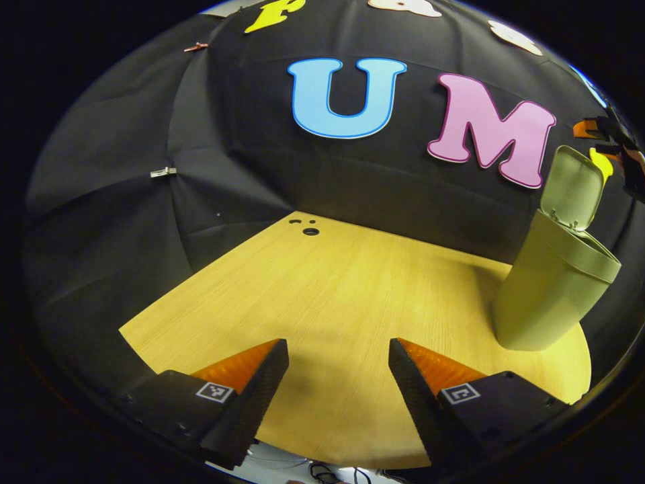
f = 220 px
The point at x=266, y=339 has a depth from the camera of 32.2 centimetres.
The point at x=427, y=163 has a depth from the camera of 49.6 centimetres.
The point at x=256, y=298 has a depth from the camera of 41.0 centimetres.
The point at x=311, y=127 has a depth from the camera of 54.2 centimetres.
